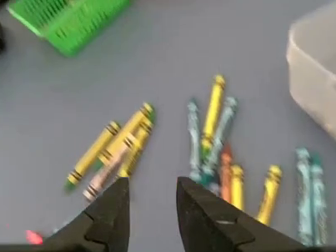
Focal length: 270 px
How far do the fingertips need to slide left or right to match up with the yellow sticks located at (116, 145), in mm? left by 23
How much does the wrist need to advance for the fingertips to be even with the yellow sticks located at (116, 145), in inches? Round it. 7
